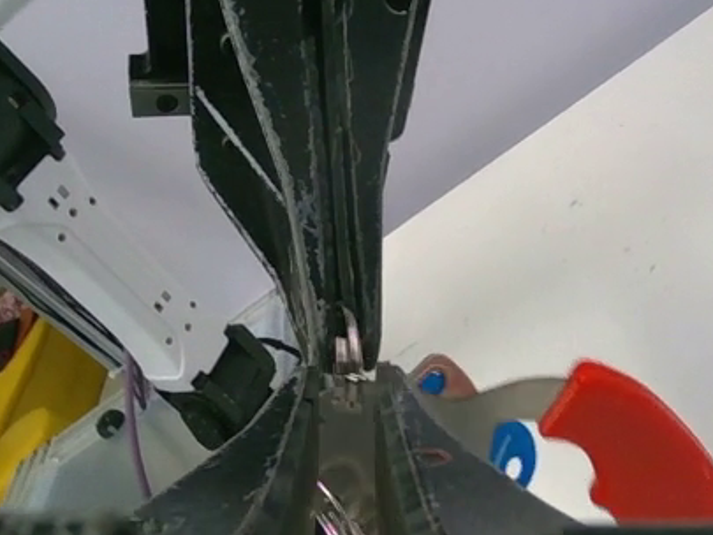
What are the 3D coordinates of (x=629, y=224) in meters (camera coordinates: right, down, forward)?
(0.219, -0.034, 0.611)

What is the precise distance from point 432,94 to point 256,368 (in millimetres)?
355

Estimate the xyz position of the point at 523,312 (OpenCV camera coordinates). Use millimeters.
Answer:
(136, 37, 617)

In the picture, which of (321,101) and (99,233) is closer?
(321,101)

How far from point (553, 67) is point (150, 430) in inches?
24.38

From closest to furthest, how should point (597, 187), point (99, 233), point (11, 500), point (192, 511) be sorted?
point (192, 511) → point (99, 233) → point (597, 187) → point (11, 500)

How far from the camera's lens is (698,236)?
0.554m

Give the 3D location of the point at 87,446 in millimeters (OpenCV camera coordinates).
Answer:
(-356, 237, 994)

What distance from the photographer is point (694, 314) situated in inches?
19.89

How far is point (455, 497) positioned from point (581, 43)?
79.5 centimetres

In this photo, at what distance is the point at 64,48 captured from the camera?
763 mm

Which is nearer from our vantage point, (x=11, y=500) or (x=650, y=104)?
(x=650, y=104)

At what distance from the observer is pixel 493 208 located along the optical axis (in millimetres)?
757

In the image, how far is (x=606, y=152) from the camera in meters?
0.700

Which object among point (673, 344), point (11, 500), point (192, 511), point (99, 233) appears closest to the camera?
point (192, 511)

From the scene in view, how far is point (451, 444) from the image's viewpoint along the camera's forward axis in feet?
0.324

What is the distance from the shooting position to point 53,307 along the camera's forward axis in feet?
2.998

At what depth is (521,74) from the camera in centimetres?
81.4

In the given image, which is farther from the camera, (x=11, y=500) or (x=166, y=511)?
(x=11, y=500)

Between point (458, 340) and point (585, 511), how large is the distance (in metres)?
0.217

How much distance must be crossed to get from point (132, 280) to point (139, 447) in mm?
372

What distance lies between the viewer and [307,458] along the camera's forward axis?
0.104m

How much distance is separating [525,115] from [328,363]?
28.64 inches
